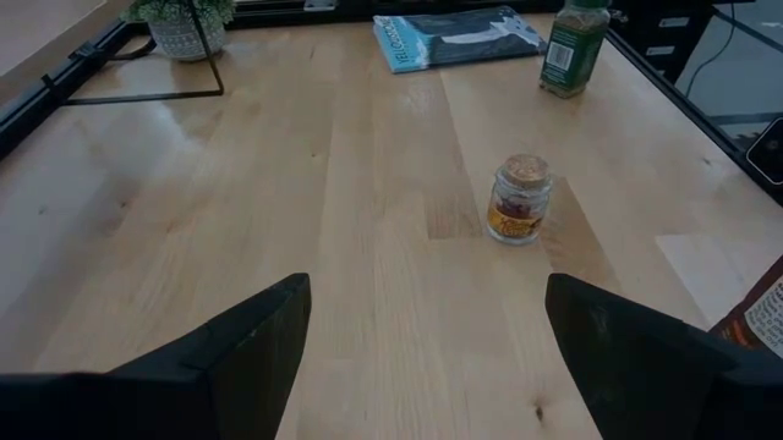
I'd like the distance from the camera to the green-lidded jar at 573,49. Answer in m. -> The green-lidded jar at 573,49 sits about 0.412 meters away.
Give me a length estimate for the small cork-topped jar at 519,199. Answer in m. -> Looks like 0.065 meters.
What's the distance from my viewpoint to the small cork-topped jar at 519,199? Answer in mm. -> I'd say 270 millimeters.
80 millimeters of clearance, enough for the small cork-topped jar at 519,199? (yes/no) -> Yes
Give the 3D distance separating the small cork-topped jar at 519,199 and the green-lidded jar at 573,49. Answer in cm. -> Around 24.2 centimeters.
